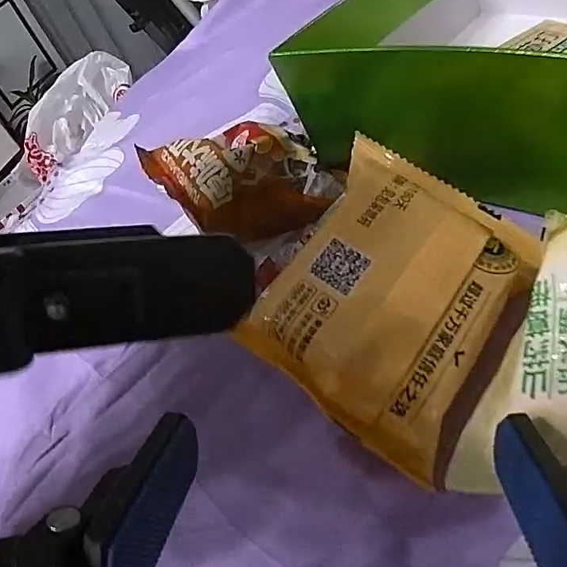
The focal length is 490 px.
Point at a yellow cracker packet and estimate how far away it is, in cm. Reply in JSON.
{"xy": [395, 317], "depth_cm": 13.1}
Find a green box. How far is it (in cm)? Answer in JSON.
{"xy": [404, 62], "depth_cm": 15.8}
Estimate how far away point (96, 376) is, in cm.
20.5
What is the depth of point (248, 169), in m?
0.20
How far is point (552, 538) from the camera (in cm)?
7.6
